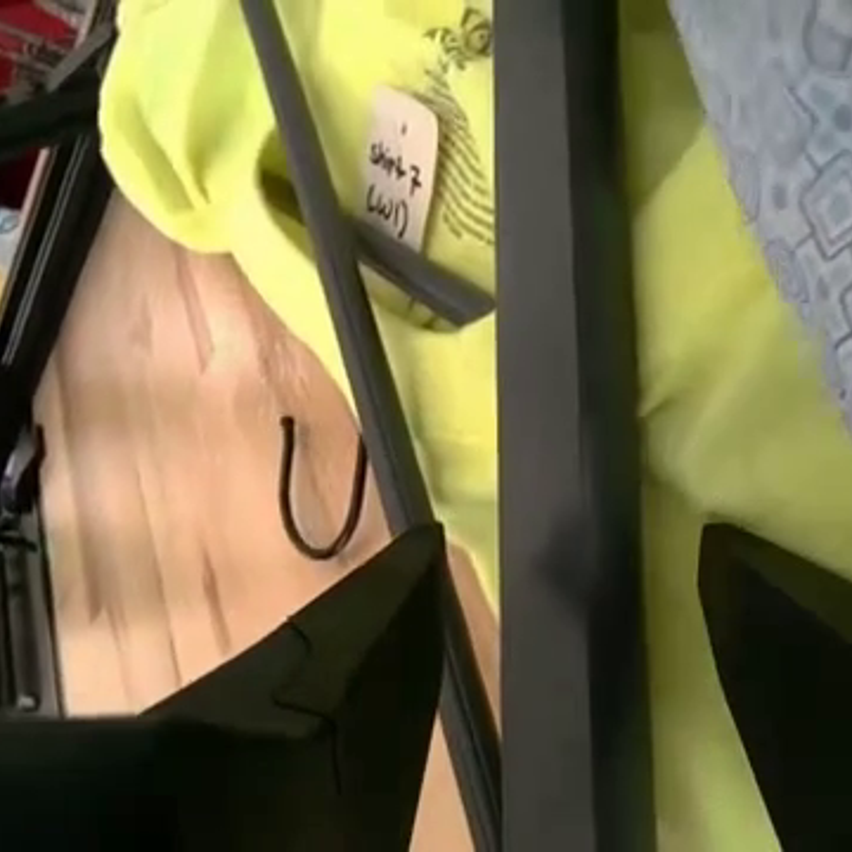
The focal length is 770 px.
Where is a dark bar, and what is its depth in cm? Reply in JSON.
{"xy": [578, 808], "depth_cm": 10.1}
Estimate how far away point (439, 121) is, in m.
0.17
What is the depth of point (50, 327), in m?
0.48
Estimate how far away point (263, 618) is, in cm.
25.6
